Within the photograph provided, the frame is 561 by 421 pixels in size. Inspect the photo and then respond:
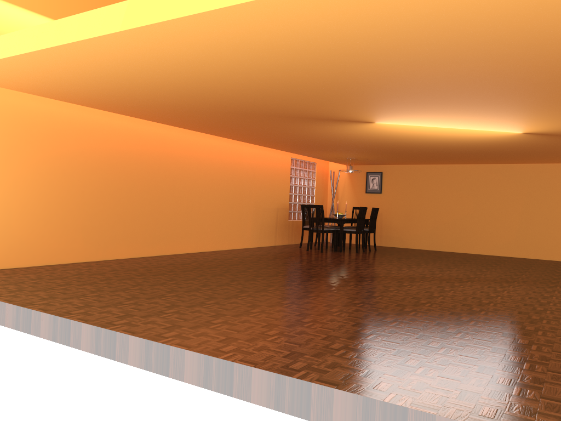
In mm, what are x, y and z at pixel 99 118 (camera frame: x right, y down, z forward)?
(-2149, -1099, 5783)

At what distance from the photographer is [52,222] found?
533 cm

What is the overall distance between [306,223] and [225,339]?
6.45 meters

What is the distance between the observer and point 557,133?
18.1ft

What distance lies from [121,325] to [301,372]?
49.4 inches

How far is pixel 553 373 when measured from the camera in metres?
2.36

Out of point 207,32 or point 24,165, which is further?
point 24,165

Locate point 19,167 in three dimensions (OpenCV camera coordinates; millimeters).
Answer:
(-2680, -442, 4988)

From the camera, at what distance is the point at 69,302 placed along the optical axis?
3.48 meters

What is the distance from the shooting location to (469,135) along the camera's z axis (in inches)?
234

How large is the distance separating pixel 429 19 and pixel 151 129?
187 inches

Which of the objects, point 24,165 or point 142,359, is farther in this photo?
point 24,165

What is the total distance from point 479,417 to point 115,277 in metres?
3.68

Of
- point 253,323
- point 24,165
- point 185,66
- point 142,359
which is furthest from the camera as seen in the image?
point 24,165

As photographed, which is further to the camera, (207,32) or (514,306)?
(514,306)

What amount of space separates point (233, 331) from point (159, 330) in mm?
424

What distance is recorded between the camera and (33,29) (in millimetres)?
3247

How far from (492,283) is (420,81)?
286cm

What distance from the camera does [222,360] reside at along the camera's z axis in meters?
2.35

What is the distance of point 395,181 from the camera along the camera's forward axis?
10131 mm

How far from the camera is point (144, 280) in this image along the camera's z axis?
15.0 ft

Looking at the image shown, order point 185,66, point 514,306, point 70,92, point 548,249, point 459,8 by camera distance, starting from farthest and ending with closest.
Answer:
point 548,249
point 70,92
point 514,306
point 185,66
point 459,8

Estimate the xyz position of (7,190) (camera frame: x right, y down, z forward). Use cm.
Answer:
(-275, -20, 489)
